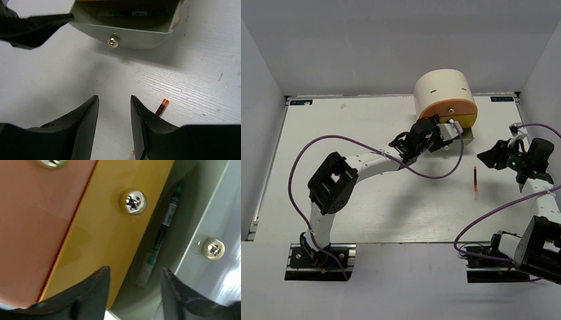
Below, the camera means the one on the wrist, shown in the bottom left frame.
Quick one: fingertip distance to the thin pen at [160, 240] in cm? Reply in plain English.
Answer: The thin pen at [160, 240] sits 10.1 cm from the gripper's fingertips.
Quick one: lateral offset from the jaws to the drawer knobs at [134, 202] in cm? Reply in plain English.
Answer: The lateral offset of the drawer knobs at [134, 202] from the gripper fingertips is 0.1 cm to the left.
Ignoring left-right and up-down, how far ahead of the fingers along the gripper's pointing direction is the drawer knobs at [134, 202] in cm? Reply in plain English.
Answer: The approach depth from the fingertips to the drawer knobs at [134, 202] is about 5.0 cm.
